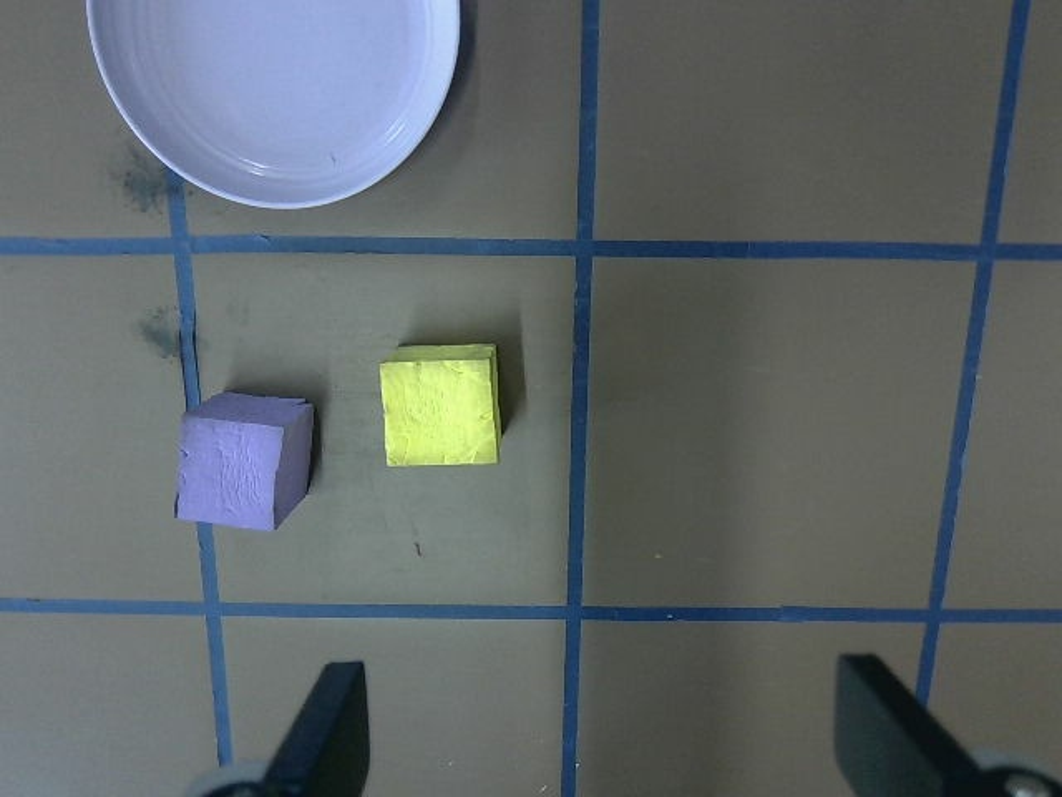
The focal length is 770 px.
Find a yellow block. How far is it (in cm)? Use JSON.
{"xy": [438, 410], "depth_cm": 42.1}
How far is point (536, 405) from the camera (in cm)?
48.0
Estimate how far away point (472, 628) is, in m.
0.51
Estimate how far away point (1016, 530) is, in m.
0.50
